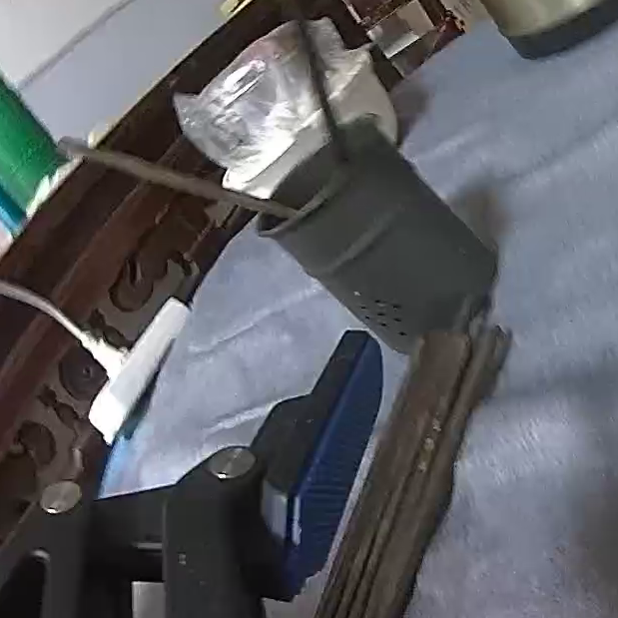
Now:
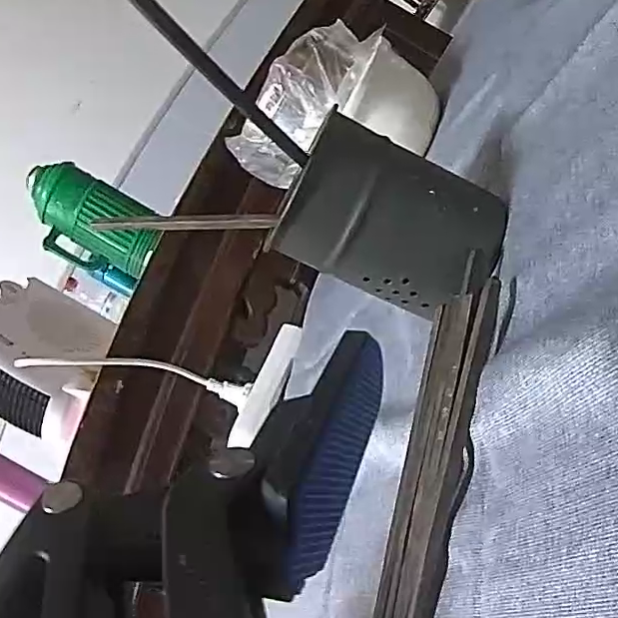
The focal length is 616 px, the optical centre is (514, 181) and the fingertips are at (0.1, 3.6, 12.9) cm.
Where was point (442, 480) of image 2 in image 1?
[423, 508]
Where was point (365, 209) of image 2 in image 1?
[385, 229]
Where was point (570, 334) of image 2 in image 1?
[584, 397]
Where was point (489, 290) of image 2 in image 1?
[491, 337]
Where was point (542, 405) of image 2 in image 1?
[547, 456]
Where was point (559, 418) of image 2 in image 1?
[568, 472]
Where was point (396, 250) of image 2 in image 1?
[399, 275]
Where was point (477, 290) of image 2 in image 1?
[473, 333]
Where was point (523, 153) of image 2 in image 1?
[520, 214]
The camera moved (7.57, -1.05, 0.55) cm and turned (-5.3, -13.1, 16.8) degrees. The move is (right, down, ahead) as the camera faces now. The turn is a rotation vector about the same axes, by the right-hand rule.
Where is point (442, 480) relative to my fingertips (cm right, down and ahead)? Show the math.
Match in image 1: (423, 508)
Lens distortion: noticeable, but triangulation still works here
Corrected for the turn = (423, 508) rotated by (5.3, 13.1, -16.8) degrees = (651, 433)
Parallax in x = 651 - 442 = 209 px
Pixels from centre = 651 - 514 = 137 px
Depth = (focal length * move right - pixels from centre * move ahead) / parallax = (616 * 7.57 - 137 * 0.55) / 209 = (4663.12 - 75.35) / 209 = 4587.77 / 209 = 22.0 cm
Right of the camera ≈ -2.8 cm
Down from the camera ≈ 11.7 cm
Offset = (right, down, depth) - fingertips = (-2.8, 11.7, 22.0) - (0.1, 3.6, 12.9) = (-2.9, 8.1, 9.1) cm
Is that point where the fingertips would close? no
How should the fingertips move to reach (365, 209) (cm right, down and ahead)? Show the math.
Match in image 1: (385, 229)
Lens distortion: small
Corrected for the turn = (385, 229) rotated by (5.3, 13.1, -16.8) degrees = (537, 186)
Parallax in x = 537 - 365 = 172 px
Pixels from centre = 537 - 514 = 23 px
Depth = (focal length * move right - pixels from centre * move ahead) / parallax = (616 * 7.57 - 23 * 0.55) / 172 = (4663.12 - 12.65) / 172 = 4650.47 / 172 = 27.0 cm
Right of the camera ≈ -6.7 cm
Down from the camera ≈ 1.2 cm
Offset = (right, down, depth) - fingertips = (-6.7, 1.2, 27.0) - (0.1, 3.6, 12.9) = (-6.8, -2.4, 14.1) cm
Is that point where the fingertips would close? no
